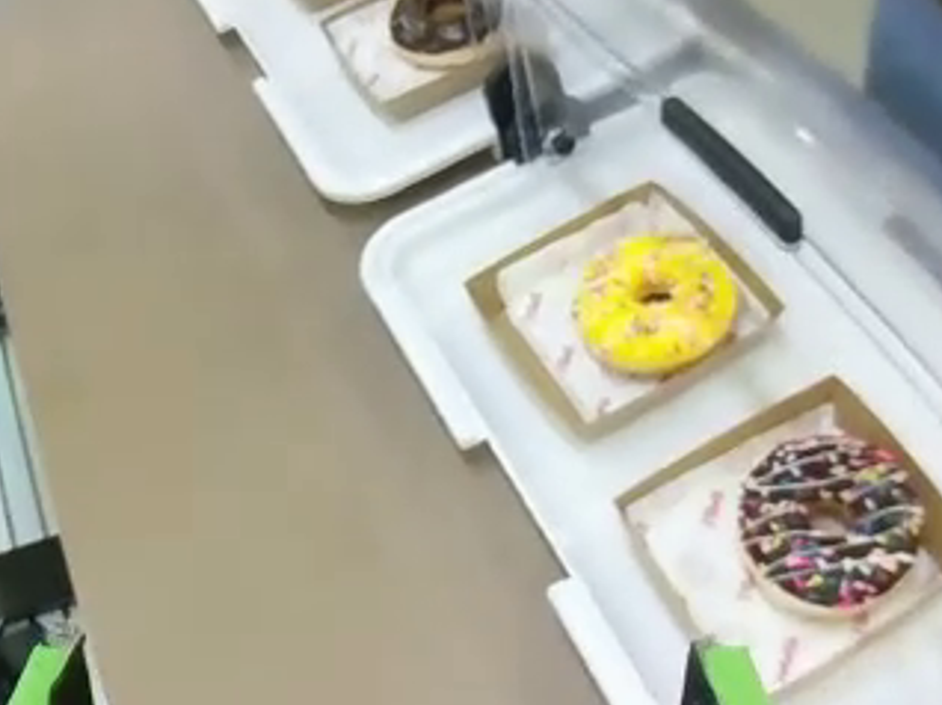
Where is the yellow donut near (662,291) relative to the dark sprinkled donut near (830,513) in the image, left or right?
left
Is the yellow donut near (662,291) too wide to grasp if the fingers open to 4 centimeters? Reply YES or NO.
YES
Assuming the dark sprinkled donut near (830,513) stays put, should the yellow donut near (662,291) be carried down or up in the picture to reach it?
down
